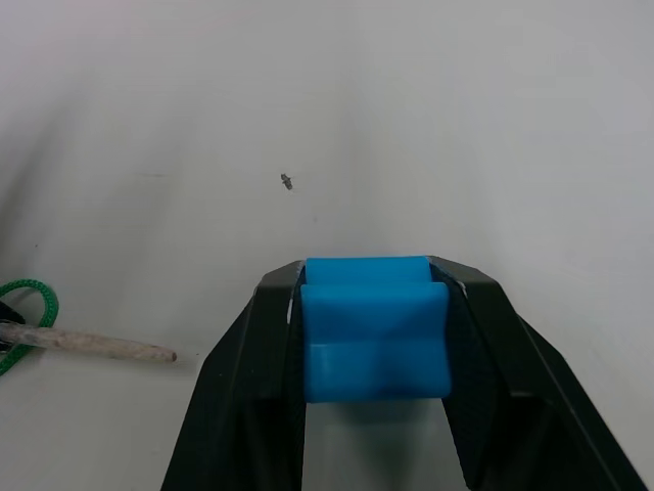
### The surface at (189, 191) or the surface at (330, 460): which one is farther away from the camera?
the surface at (189, 191)

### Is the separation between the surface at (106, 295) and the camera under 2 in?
no

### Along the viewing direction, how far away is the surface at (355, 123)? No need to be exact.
about 6 in

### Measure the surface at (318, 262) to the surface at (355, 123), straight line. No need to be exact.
about 3 in

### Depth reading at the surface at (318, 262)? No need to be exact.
about 4 in

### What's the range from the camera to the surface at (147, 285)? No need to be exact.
about 4 in

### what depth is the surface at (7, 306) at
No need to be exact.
about 4 in

